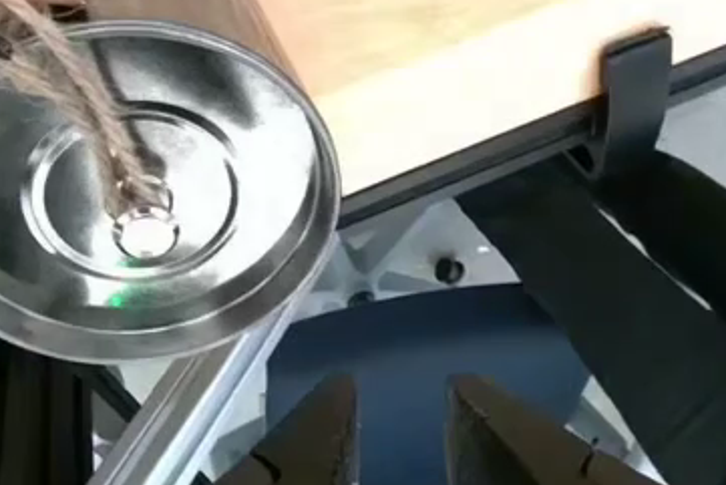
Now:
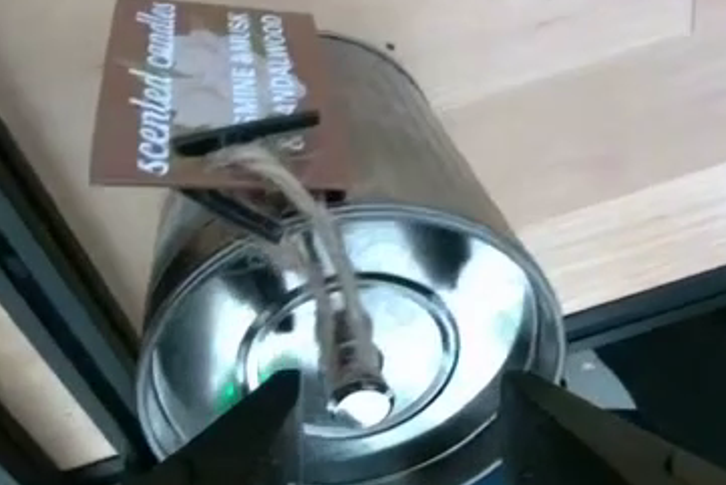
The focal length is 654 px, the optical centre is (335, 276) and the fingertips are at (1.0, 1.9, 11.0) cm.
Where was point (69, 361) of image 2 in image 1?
out of view
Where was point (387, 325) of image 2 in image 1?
[165, 156]
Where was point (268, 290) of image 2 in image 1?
[35, 125]
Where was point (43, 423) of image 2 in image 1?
out of view
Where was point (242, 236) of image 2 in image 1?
out of view
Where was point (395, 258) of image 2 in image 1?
[160, 85]
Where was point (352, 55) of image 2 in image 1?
out of view
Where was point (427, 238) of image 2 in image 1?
[188, 62]
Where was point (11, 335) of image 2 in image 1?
out of view
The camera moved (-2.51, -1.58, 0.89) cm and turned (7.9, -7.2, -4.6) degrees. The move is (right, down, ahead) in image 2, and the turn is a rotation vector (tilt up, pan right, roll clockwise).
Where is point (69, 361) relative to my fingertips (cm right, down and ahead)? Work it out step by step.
In image 1: out of view, so can't triangulate
Depth ~ 20.3 cm
Right of the camera = (x - centre x) * depth / focal length = (69 - 335) * 20.3 / 654 = -8.3 cm
Down from the camera = (y - centre y) * depth / focal length = (361 - 276) * 20.3 / 654 = 2.6 cm
From the fingertips = (right, down, depth) - fingertips = (-8.3, 2.6, 20.3) - (1.0, 1.9, 11.0) = (-9.3, 0.7, 9.3) cm
Between the fingers? no
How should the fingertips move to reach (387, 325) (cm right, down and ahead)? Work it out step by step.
In image 1: (165, 156)
Lens distortion: small
Without the rotation = (165, 156) rotated by (-7.9, 7.2, 4.6) degrees = (259, 240)
Parallax in x = 259 - 387 = -128 px
Pixels from centre = 259 - 335 = -76 px
Depth = (focal length * move right - pixels from centre * move ahead) / parallax = (654 * (-2.51) - (-76) * 0.89) / (-128) = (-1641.54 - (-67.64)) / (-128) = -1573.9 / (-128) = 12.3 cm
Right of the camera = (x - centre x) * depth / focal length = (387 - 335) * 12.3 / 654 = 1.0 cm
Down from the camera = (y - centre y) * depth / focal length = (325 - 276) * 12.3 / 654 = 0.9 cm
From the fingertips = (right, down, depth) - fingertips = (1.0, 0.9, 12.3) - (1.0, 1.9, 11.0) = (0.0, -1.0, 1.3) cm
Between the fingers? no
